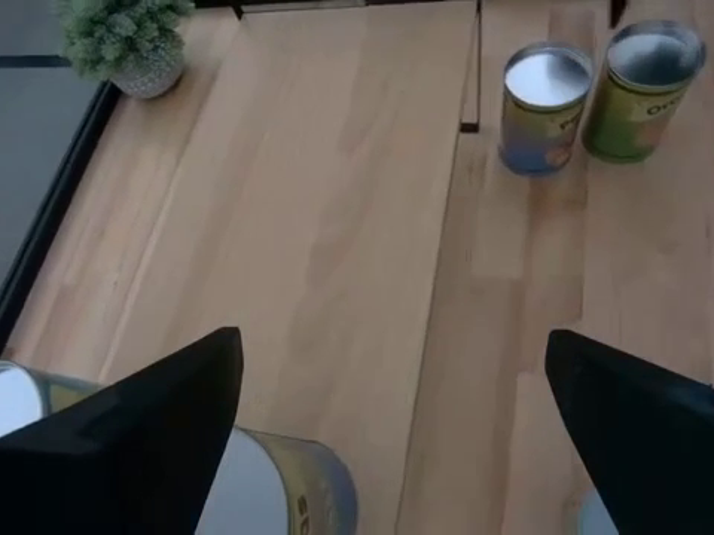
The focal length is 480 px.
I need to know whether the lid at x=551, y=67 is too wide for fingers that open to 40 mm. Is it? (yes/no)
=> Yes.
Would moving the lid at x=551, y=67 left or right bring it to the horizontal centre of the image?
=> Left.
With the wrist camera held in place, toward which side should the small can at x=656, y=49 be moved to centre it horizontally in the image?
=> Left.
